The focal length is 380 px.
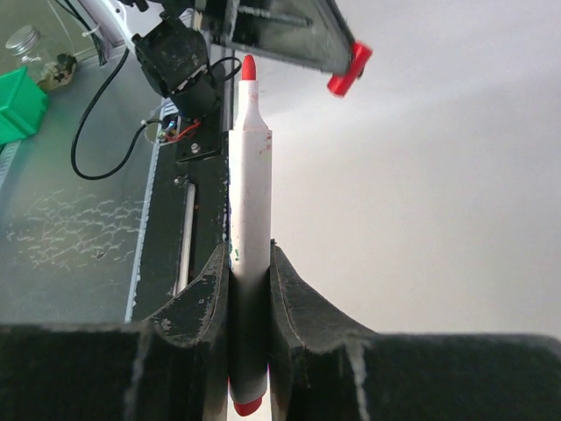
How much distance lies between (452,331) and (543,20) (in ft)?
1.347

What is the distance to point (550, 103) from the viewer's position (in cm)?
42.4

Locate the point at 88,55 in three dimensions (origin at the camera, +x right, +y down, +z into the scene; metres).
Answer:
(-0.434, -0.351, 0.822)

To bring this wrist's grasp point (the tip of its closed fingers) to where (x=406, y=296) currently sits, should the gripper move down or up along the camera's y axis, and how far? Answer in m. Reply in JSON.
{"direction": "down", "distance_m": 0.064}

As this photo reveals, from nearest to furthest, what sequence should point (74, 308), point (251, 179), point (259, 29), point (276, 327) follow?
point (276, 327), point (251, 179), point (259, 29), point (74, 308)

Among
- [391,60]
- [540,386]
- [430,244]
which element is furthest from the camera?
[391,60]

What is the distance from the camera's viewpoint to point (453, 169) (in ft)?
1.373

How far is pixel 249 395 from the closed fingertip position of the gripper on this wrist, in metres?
0.053

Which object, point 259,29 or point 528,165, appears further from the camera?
point 528,165

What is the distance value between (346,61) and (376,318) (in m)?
0.243

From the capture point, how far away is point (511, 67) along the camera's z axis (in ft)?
1.522

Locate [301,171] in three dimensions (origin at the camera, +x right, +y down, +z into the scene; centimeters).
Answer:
(2.5, -4.9, 47.9)

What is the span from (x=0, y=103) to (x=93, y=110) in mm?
235

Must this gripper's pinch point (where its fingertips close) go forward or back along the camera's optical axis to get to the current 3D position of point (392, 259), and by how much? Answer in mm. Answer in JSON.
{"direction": "forward", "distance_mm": 239}

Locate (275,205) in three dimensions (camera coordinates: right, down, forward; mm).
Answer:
(-7, -6, 464)

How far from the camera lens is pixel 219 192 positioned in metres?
0.502

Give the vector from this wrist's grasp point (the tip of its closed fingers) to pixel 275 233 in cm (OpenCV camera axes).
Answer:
(0.6, 1.0, 29.4)

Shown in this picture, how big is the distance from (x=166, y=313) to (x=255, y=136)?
0.176 ft

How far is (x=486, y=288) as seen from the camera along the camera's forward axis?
0.348m

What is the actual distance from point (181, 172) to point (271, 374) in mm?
472

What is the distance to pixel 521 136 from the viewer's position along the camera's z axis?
16.34 inches

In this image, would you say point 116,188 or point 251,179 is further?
point 116,188

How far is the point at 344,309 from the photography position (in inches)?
14.81

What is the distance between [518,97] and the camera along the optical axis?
17.34 inches

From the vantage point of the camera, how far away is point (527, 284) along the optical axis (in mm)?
341

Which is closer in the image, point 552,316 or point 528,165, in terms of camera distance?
point 552,316

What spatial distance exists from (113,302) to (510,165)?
0.477 m
